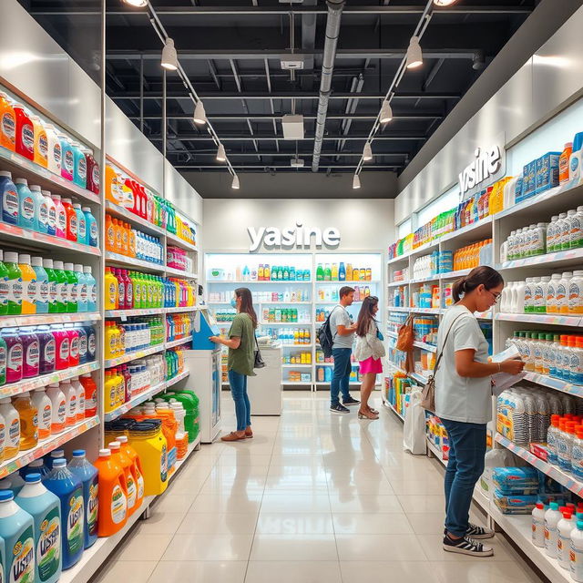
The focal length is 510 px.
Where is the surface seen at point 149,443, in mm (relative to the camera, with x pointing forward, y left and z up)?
(3816, 1052, -1126)

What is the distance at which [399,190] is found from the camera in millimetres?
10633

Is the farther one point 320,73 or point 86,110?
point 320,73

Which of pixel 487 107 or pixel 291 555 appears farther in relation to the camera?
pixel 487 107

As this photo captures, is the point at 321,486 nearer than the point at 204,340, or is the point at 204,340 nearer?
the point at 321,486

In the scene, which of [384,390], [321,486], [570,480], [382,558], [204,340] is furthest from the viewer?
[384,390]

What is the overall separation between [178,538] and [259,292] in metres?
7.03

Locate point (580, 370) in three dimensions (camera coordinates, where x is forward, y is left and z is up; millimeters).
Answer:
(2670, -1502, -409)

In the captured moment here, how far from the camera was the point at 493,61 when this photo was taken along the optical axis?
216 inches

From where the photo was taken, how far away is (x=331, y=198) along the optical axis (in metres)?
10.7

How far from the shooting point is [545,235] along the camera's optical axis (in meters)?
3.22

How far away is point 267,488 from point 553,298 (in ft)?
9.44

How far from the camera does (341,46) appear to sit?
6.25 m

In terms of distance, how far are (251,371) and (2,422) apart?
147 inches

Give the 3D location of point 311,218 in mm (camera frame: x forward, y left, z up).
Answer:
(10281, -392, 1467)

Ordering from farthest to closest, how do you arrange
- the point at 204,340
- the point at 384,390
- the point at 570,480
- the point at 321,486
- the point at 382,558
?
1. the point at 384,390
2. the point at 204,340
3. the point at 321,486
4. the point at 382,558
5. the point at 570,480

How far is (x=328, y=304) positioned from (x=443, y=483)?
591cm

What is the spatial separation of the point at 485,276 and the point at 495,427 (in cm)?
128

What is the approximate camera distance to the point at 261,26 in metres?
6.24

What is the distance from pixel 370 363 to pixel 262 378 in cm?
160

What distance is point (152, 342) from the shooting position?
4684 mm

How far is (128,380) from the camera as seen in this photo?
4000mm

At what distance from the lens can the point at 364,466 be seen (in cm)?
517
